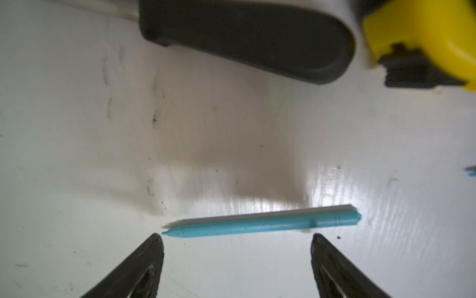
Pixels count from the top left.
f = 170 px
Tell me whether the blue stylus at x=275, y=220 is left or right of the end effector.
right
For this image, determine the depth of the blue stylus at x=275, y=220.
approx. 100 millimeters
